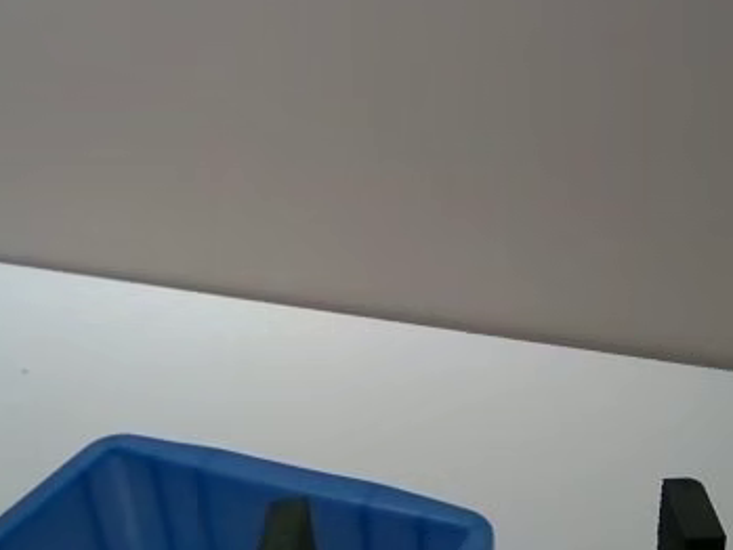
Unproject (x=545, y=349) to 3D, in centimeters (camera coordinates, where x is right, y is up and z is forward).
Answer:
(12.0, -5.0, 54.4)

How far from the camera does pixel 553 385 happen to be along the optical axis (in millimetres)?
505

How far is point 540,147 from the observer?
1.672ft

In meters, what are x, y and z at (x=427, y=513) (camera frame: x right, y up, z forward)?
(0.023, -0.088, 0.303)

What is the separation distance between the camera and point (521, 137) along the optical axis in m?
0.51

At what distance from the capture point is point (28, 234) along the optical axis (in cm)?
70.4

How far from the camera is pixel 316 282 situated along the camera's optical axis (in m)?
0.62

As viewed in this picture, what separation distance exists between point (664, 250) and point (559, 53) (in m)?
0.14

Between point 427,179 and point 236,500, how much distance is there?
27.7cm

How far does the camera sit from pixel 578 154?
50.1 cm

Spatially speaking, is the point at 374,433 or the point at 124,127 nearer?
the point at 374,433

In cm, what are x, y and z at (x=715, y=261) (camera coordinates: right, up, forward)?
(21.5, 0.9, 49.1)

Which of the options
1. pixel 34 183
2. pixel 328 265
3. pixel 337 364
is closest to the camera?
pixel 337 364

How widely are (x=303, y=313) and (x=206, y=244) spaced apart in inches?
3.74

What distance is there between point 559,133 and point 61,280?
1.348 ft

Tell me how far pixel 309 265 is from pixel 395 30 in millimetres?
183

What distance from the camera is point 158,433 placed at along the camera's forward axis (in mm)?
492

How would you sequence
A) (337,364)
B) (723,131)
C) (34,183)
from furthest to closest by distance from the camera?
(34,183) → (337,364) → (723,131)

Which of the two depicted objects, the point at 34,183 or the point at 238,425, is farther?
the point at 34,183

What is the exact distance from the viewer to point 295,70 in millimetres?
553

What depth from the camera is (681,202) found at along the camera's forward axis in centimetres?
48.6

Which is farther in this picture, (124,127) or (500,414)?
(124,127)

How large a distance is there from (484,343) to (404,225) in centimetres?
9.7
